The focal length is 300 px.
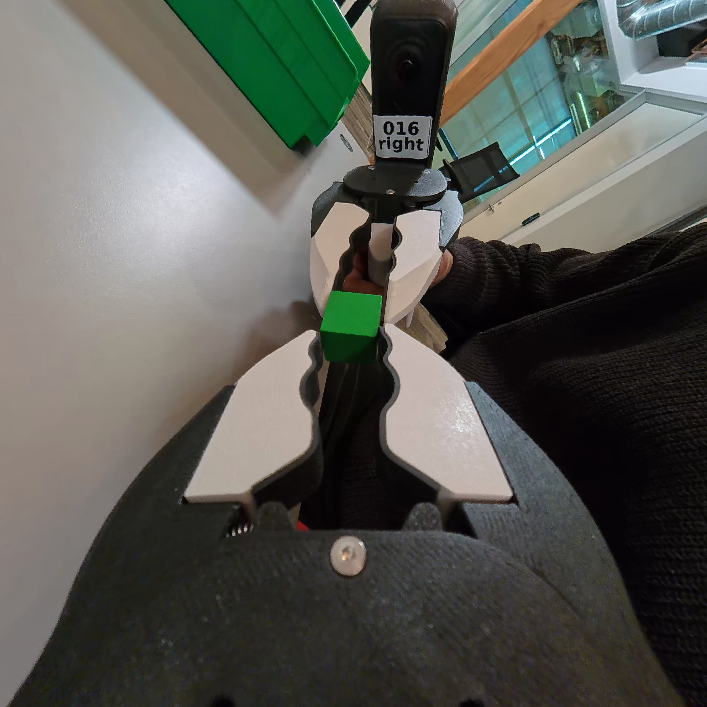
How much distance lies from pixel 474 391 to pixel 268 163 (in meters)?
0.304

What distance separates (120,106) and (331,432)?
0.873ft

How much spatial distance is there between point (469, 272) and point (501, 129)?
19.270 ft

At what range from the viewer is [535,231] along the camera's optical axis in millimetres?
2697

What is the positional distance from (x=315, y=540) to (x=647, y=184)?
351.4cm

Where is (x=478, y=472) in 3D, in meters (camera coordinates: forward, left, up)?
(0.067, -0.028, -0.027)

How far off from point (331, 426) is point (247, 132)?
287 mm

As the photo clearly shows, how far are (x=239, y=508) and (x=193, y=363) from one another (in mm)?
105

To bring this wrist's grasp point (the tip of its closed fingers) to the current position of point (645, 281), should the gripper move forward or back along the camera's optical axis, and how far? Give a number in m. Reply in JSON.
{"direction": "forward", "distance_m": 0.128}

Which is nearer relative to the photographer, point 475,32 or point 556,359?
point 556,359

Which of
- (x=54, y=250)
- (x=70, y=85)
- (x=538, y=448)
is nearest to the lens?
(x=538, y=448)

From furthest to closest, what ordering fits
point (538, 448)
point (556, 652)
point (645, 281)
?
point (645, 281), point (538, 448), point (556, 652)

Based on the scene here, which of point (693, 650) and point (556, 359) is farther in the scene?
point (556, 359)

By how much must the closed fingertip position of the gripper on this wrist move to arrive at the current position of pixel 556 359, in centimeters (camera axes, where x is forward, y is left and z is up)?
(15.3, -20.4, -1.6)

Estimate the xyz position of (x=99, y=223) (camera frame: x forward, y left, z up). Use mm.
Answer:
(141, 120, 62)

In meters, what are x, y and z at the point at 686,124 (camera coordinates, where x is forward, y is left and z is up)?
(2.367, -2.660, 1.829)

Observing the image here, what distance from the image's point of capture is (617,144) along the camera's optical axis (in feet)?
9.017

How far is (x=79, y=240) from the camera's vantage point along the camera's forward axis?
13.1cm

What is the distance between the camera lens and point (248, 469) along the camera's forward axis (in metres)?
0.068

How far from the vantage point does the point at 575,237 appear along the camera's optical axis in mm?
2622

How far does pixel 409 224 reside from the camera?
178 millimetres

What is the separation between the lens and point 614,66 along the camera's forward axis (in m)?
3.005

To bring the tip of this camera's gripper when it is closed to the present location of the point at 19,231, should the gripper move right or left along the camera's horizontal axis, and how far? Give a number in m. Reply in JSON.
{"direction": "left", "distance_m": 0.129}

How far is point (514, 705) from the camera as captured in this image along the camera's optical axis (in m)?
0.036

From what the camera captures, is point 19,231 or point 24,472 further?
point 19,231

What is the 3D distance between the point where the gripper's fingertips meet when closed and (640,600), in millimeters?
209

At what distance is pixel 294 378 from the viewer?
0.096 metres
